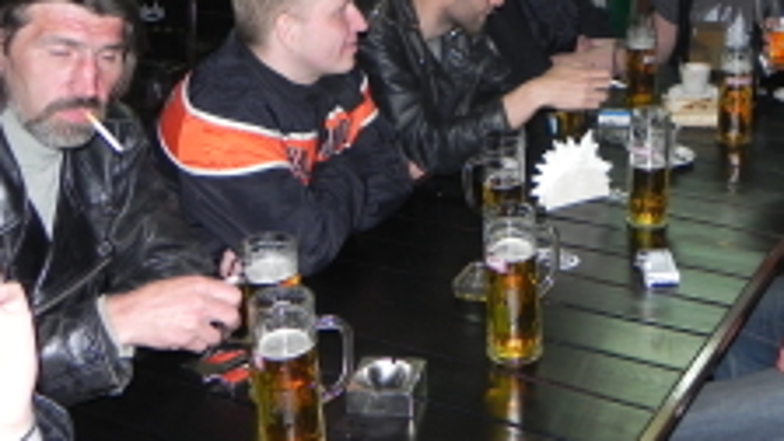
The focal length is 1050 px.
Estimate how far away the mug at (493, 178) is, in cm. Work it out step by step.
Edges: (499, 133), (499, 215)
Actual span: about 13.4 cm
Apparent span = 215 - 133 = 82 px
Distance = focal length * actual span / apparent span = 1050 * 13.4 / 82 = 171.6 cm
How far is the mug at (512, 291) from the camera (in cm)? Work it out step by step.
Edges: (509, 216), (514, 368)
Actual span: about 20.3 cm
Apparent span = sqrt((514 - 509)^2 + (368 - 216)^2) = 152 px
Distance = focal length * actual span / apparent span = 1050 * 20.3 / 152 = 140.2 cm
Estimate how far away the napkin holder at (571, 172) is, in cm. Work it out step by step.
Edges: (532, 191), (610, 171)
Actual span: about 14.8 cm
Apparent span = sqrt((610 - 532)^2 + (191 - 171)^2) = 81 px
Distance = focal length * actual span / apparent span = 1050 * 14.8 / 81 = 191.9 cm
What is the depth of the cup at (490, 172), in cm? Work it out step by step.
Edges: (499, 133), (499, 215)
Actual span: about 13.4 cm
Apparent span = 215 - 133 = 82 px
Distance = focal length * actual span / apparent span = 1050 * 13.4 / 82 = 171.6 cm
